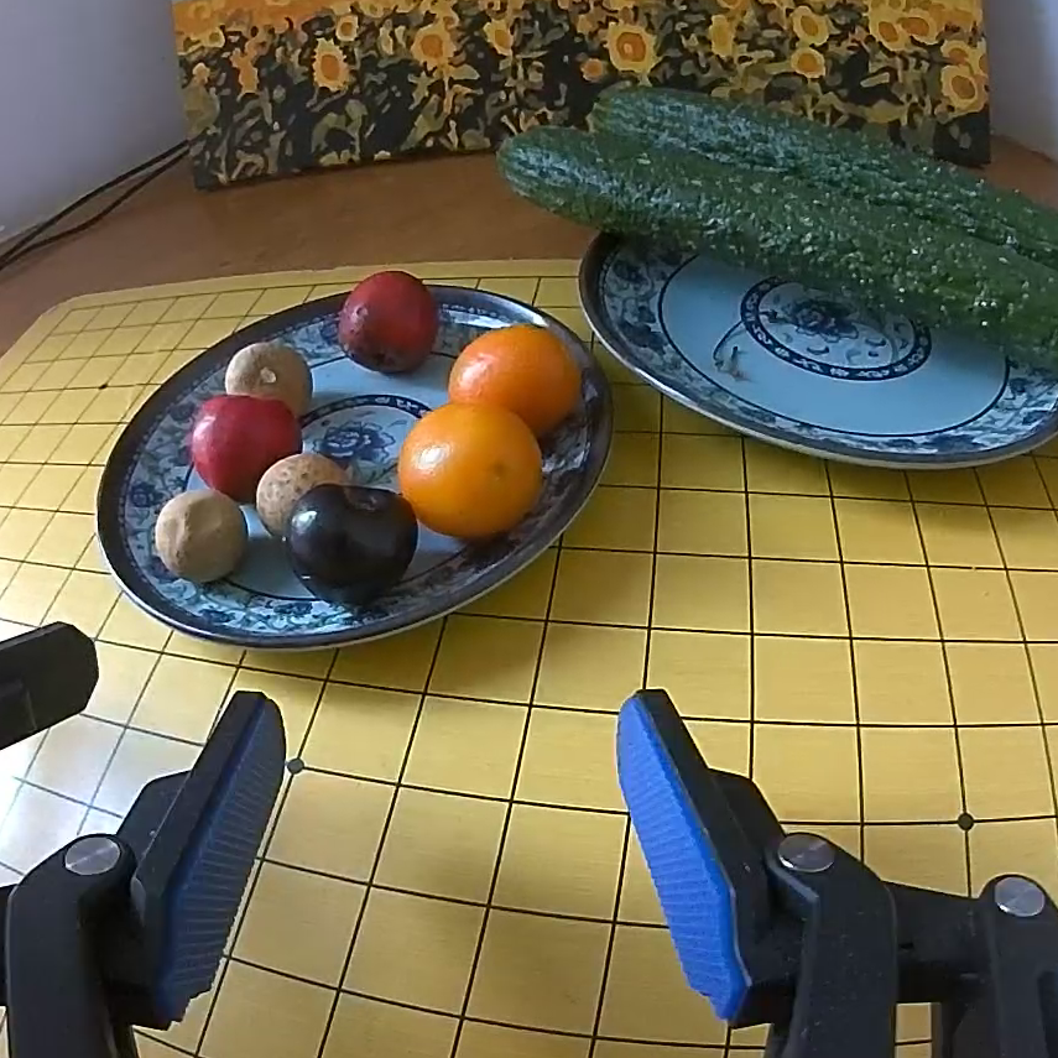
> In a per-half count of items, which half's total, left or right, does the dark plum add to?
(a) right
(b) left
b
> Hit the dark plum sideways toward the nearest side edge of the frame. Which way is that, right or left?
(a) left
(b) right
a
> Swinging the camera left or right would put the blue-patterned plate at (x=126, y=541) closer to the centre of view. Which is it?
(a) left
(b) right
a
